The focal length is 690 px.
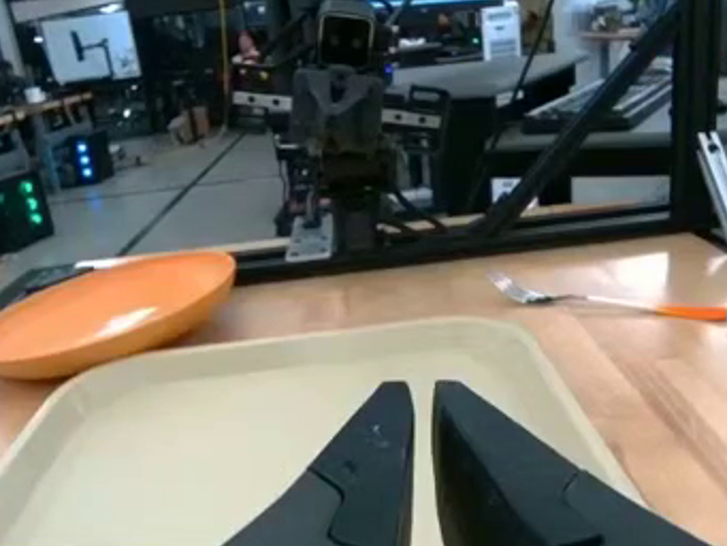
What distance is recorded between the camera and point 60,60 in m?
5.713

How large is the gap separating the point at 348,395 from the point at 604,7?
16.376ft

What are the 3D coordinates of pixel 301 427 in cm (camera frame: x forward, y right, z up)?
(46.6, -4.2, -10.5)

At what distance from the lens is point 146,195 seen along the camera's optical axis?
5.607 metres

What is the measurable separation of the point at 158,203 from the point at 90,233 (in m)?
0.620

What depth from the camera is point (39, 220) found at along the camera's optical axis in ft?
16.720

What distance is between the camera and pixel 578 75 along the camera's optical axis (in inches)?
52.92

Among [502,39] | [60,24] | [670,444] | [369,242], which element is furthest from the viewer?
[60,24]

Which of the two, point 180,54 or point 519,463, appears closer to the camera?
point 519,463

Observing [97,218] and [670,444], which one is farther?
[97,218]

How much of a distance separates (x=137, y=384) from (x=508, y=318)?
318 mm

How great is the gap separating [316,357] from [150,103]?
6.029 meters

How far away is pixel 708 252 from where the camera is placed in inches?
27.79

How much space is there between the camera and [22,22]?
559.5 cm

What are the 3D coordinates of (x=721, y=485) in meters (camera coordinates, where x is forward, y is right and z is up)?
(0.358, 0.188, -0.111)

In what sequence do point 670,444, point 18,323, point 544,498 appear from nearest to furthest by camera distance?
point 544,498, point 670,444, point 18,323

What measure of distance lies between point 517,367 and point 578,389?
1.77 inches

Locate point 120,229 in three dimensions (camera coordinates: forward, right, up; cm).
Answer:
(481.9, -170.0, 30.3)

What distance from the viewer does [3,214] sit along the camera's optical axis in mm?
4929

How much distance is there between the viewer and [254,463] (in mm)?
429

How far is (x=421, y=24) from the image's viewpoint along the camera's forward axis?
1.393 meters

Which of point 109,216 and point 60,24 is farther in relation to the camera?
point 60,24

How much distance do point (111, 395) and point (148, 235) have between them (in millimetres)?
4138
